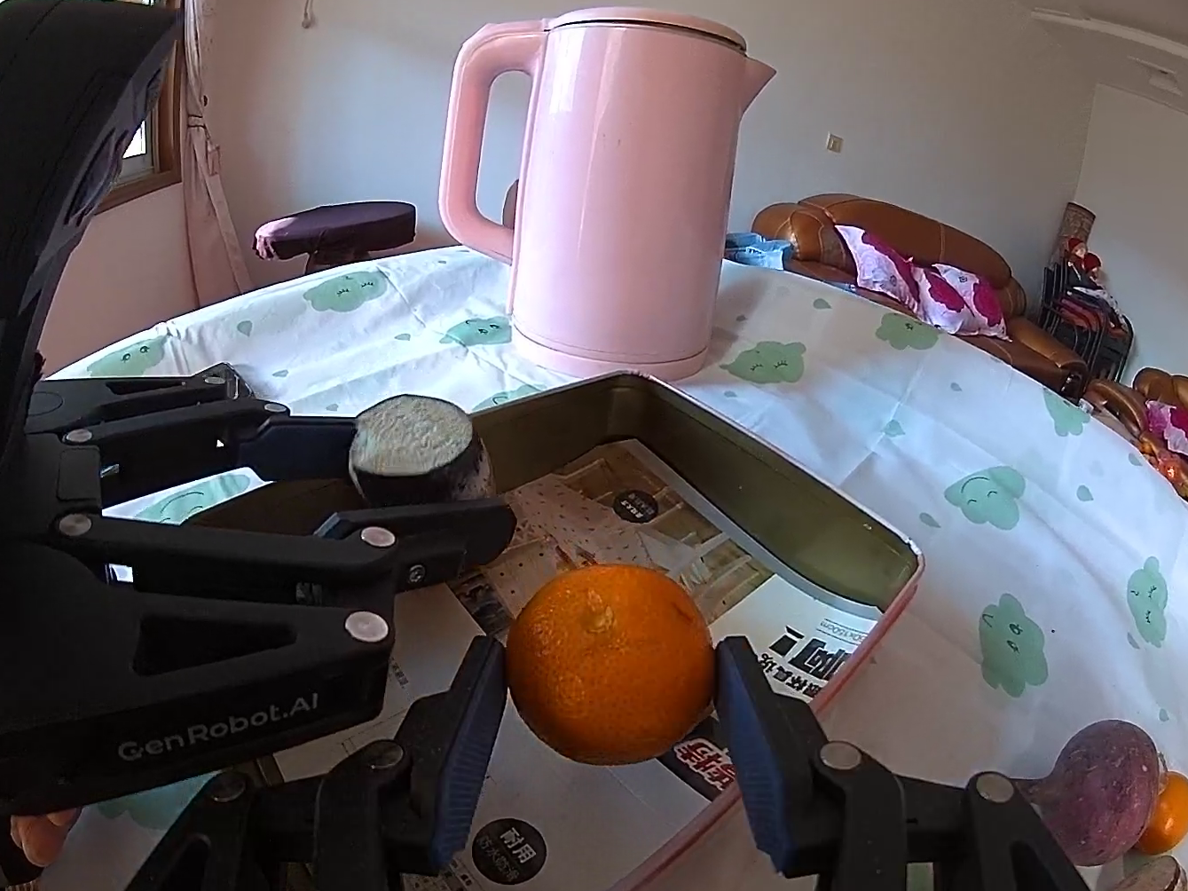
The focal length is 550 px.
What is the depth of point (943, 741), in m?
0.15
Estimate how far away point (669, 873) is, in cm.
11.9
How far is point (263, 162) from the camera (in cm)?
159.3
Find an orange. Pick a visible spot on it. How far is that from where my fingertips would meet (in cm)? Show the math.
Where the fingertips would meet: pixel (610, 659), depth: about 12.9 cm
Orange: pixel (607, 649), depth: about 10.4 cm
Forward = object depth - fingertip depth = 10.4 - 12.9 = -2.5 cm
Right of the fingertips: about -0.1 cm
Down from the fingertips: about -0.9 cm
Total distance = sqrt(forward^2 + right^2 + down^2) = sqrt((-2.5)^2 + (-0.1)^2 + (-0.9)^2) = 2.7 cm
